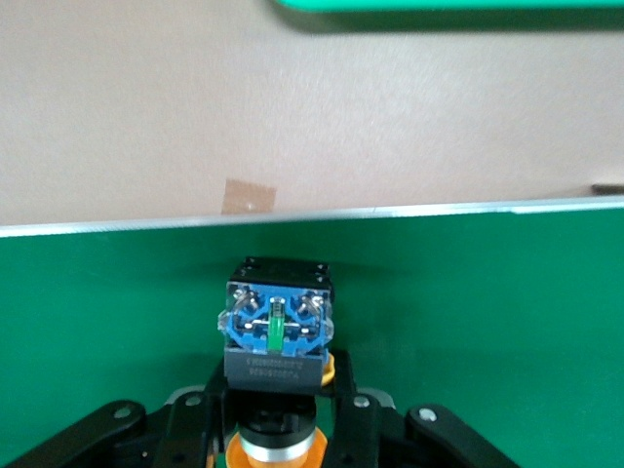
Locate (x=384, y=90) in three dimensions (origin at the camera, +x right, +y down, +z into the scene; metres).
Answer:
(0.038, -0.078, 0.202)

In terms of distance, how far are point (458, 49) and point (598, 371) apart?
0.164m

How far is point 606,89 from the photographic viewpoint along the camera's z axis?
0.196 m

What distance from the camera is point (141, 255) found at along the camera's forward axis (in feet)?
0.497

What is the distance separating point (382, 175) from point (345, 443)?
5.85 inches

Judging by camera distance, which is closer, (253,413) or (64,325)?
(253,413)

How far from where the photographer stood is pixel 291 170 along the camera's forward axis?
0.213m

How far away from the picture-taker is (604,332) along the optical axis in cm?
14.6

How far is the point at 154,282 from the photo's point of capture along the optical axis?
0.153 metres

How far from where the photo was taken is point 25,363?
16.3 cm

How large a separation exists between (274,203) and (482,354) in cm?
13.0

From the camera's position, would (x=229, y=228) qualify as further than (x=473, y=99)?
No

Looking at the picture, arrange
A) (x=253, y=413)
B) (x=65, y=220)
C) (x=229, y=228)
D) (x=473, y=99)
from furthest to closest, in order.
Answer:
(x=65, y=220) → (x=473, y=99) → (x=229, y=228) → (x=253, y=413)

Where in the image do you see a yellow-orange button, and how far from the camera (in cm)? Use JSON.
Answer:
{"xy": [329, 370], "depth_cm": 13.3}

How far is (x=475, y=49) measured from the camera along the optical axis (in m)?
0.196

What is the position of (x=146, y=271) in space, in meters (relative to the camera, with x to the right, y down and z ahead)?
(-0.068, 0.015, 0.152)

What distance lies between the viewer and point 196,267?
5.94 inches

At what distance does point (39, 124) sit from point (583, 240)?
28.0cm
